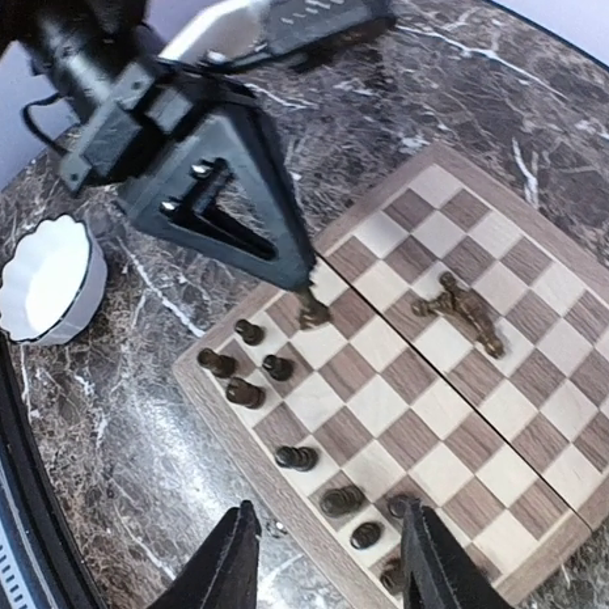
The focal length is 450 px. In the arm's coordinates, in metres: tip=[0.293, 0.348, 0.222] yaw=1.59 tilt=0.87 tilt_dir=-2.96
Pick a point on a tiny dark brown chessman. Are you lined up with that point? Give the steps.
Tiny dark brown chessman: at (219, 364)
Spot straight below the gripper: (386, 499)
Offset right in the picture ≈ -0.111 m
Offset up in the picture ≈ 0.090 m
Picture right, in the arm's axes = (cos(yaw), sin(yaw)) = (cos(1.59), sin(1.59)) = (-0.019, 1.000)
Picture up, in the arm's axes = (-sin(yaw), cos(yaw)) = (-1.000, -0.019)
Move = offset right × picture right + offset up × picture up = -0.111 × (-0.019, 1.000) + 0.090 × (-1.000, -0.019) = (-0.088, -0.113) m
Target = tip + move = (0.293, 0.348) + (-0.088, -0.113) = (0.205, 0.235) m
Length of the move = √((-0.088)² + (-0.113)²) = 0.143 m
Lined up (within 0.02 m)? 0.143 ≥ 0.02, so no
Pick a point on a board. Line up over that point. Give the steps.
Board: at (525, 443)
Spot straight below the gripper: (386, 499)
Offset right in the picture ≈ 0.090 m
Offset up in the picture ≈ 0.030 m
Picture right, in the arm's axes = (cos(yaw), sin(yaw)) = (cos(1.59), sin(1.59)) = (-0.019, 1.000)
Picture up, in the arm's axes = (-sin(yaw), cos(yaw)) = (-1.000, -0.019)
Move = offset right × picture right + offset up × picture up = 0.090 × (-0.019, 1.000) + 0.030 × (-1.000, -0.019) = (-0.032, 0.089) m
Target = tip + move = (0.293, 0.348) + (-0.032, 0.089) = (0.261, 0.437) m
Length of the move = √((-0.032)² + 0.089²) = 0.095 m
Lined up before the move (within 0.02 m)? 0.095 ≥ 0.02, so no
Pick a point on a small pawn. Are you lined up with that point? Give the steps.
Small pawn: at (364, 537)
Spot straight below the gripper: (386, 499)
Offset right in the picture ≈ -0.012 m
Offset up in the picture ≈ -0.023 m
Picture right, in the arm's axes = (cos(yaw), sin(yaw)) = (cos(1.59), sin(1.59)) = (-0.019, 1.000)
Picture up, in the arm's axes = (-sin(yaw), cos(yaw)) = (-1.000, -0.019)
Move = offset right × picture right + offset up × picture up = -0.012 × (-0.019, 1.000) + (-0.023) × (-1.000, -0.019) = (0.023, -0.012) m
Target = tip + move = (0.293, 0.348) + (0.023, -0.012) = (0.316, 0.336) m
Length of the move = √(0.023² + (-0.012)²) = 0.026 m
Lined up (within 0.02 m)? 0.026 ≥ 0.02, so no
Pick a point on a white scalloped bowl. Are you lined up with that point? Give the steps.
White scalloped bowl: at (50, 292)
Spot straight below the gripper: (386, 499)
Offset right in the picture ≈ -0.337 m
Offset up in the picture ≈ 0.180 m
Picture right, in the arm's axes = (cos(yaw), sin(yaw)) = (cos(1.59), sin(1.59)) = (-0.019, 1.000)
Picture up, in the arm's axes = (-sin(yaw), cos(yaw)) = (-1.000, -0.019)
Move = offset right × picture right + offset up × picture up = -0.337 × (-0.019, 1.000) + 0.180 × (-1.000, -0.019) = (-0.174, -0.340) m
Target = tip + move = (0.293, 0.348) + (-0.174, -0.340) = (0.119, 0.008) m
Length of the move = √((-0.174)² + (-0.340)²) = 0.382 m
Lined up (within 0.02 m)? 0.382 ≥ 0.02, so no
